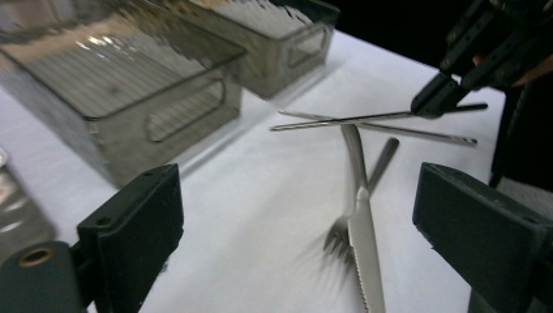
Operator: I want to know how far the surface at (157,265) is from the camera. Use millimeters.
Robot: 78 mm
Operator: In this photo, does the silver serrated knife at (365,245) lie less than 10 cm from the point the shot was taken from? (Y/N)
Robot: N
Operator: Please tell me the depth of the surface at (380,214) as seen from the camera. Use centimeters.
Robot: 25 cm
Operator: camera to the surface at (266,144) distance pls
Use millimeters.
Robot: 293 mm
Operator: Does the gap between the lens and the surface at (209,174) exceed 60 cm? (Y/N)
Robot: N
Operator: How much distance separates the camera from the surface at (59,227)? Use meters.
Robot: 0.20 m
